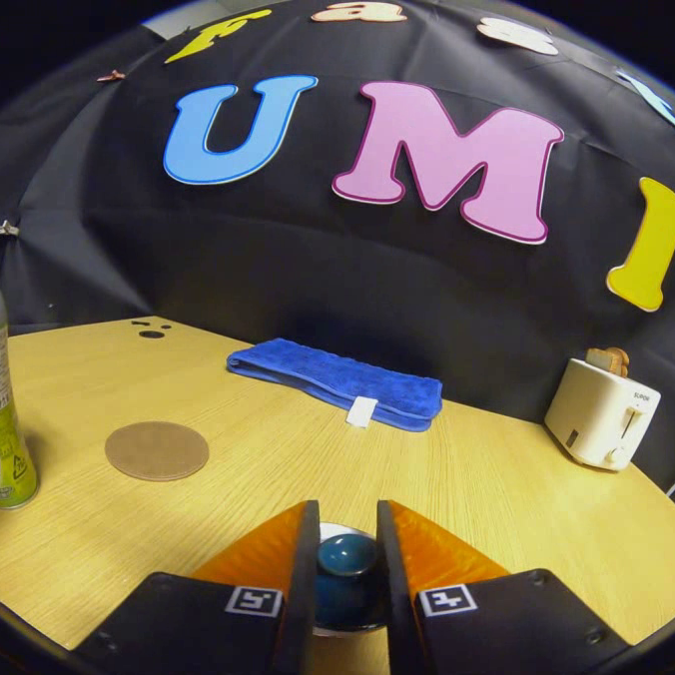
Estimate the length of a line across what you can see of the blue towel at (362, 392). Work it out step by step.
Actual size ≈ 36.4 cm
Edge pixels: (227, 357), (439, 413)
Size in pixels = √((439 − 227)² + (413 − 357)²) = 219 px
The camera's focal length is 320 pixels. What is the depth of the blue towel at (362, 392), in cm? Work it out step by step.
Depth = focal length × actual size / size in pixels = 320 × 36.4 / 219 = 53.2 cm
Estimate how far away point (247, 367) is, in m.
0.525
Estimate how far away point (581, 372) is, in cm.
49.9
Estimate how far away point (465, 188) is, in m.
0.459
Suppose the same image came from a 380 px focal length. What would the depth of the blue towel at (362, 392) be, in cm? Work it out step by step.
Depth = focal length × actual size / size in pixels = 380 × 36.4 / 219 = 63.2 cm
